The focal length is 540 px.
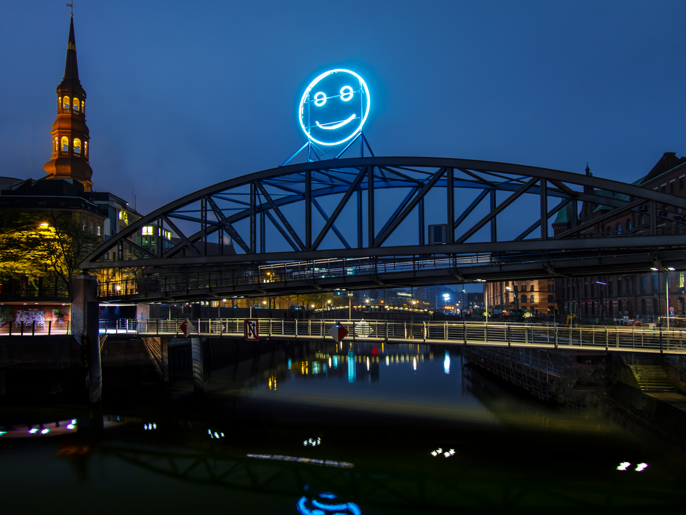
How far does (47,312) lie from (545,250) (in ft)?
155

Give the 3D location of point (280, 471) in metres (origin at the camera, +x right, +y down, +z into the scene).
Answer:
(-3.01, 10.34, 26.05)

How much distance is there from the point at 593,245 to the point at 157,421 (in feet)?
95.1

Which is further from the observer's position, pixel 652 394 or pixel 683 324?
pixel 683 324

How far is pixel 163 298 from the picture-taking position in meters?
41.2

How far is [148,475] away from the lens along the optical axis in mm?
26111

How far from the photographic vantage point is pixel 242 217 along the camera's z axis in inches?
1577

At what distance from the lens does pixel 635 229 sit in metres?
27.0

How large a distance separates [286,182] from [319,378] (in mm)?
26172

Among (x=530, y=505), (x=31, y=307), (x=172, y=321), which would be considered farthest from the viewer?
(x=31, y=307)

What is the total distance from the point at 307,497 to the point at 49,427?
63.9 feet

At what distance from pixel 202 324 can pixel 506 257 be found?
1295 inches

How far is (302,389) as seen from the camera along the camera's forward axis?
49.7m

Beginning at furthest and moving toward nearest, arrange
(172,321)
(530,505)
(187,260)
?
(172,321) → (187,260) → (530,505)

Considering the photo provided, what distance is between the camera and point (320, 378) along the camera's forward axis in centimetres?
5770

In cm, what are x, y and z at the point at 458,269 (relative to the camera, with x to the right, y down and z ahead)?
(668, 71, 3081)

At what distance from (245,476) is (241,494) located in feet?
7.24

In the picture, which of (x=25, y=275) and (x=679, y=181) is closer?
(x=25, y=275)

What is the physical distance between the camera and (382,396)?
44535 mm

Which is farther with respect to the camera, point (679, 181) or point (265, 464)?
point (679, 181)

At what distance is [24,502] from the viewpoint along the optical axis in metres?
22.9

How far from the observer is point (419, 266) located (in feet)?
105

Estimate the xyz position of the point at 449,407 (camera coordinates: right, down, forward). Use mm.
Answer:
(7982, 11169, 39639)
